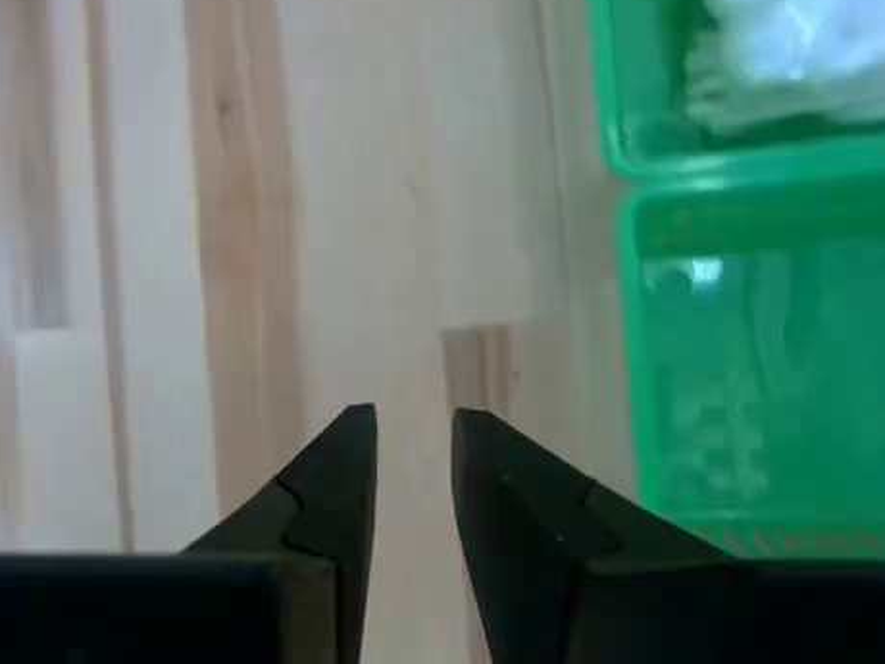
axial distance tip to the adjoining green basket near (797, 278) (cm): 9.2
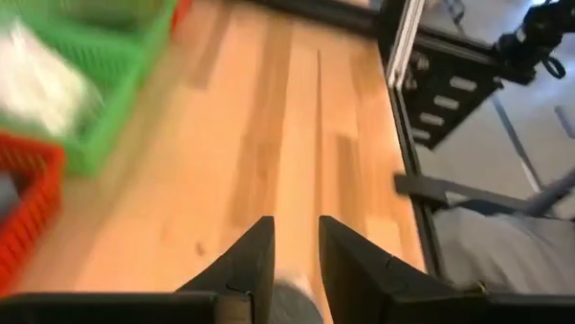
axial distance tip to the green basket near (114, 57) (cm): 19.0
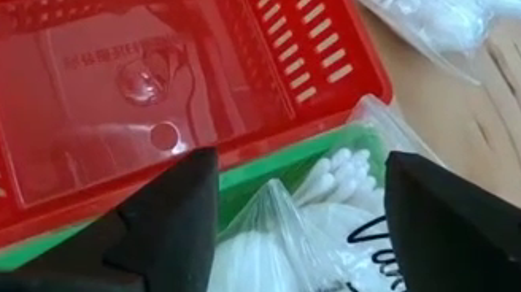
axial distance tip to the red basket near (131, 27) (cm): 12.8
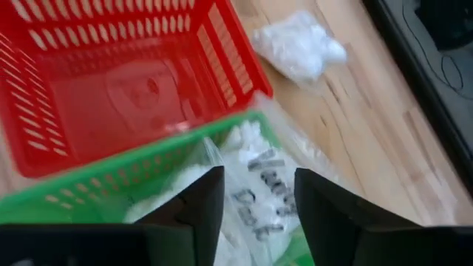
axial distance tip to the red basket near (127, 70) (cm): 10.7
